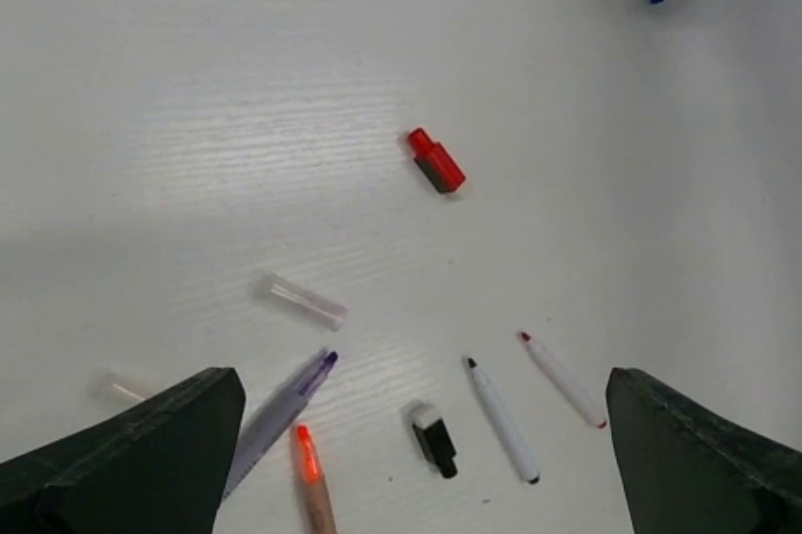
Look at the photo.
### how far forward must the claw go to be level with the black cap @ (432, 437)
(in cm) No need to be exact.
8 cm.

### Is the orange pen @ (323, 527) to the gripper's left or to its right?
Left.

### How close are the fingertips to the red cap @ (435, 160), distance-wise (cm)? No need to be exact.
20 cm.

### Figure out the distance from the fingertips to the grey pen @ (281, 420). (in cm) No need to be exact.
17 cm.

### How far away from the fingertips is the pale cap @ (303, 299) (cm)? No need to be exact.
17 cm.

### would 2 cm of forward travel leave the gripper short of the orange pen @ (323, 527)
Yes.

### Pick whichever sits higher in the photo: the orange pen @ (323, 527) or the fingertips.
The fingertips.

